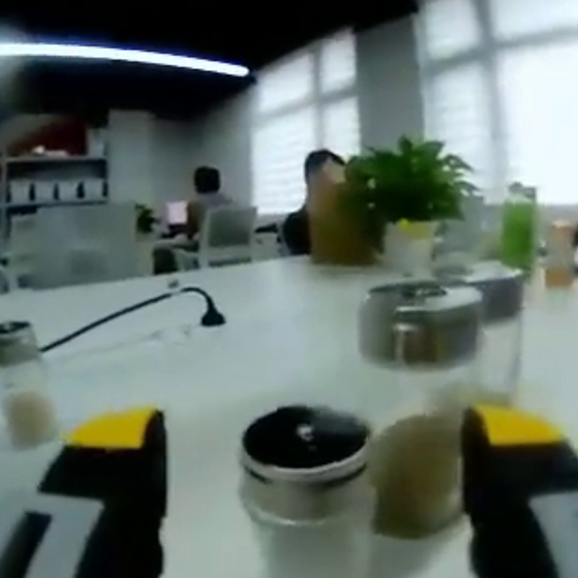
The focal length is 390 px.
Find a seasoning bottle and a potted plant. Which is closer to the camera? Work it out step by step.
Seasoning bottle: at (12, 344), depth: about 19.8 cm
Potted plant: at (411, 186), depth: about 97.8 cm
Depths: 19.8 < 97.8
Answer: seasoning bottle
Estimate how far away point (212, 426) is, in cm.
26.4
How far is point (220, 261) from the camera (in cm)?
264.2
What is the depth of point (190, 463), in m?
0.21
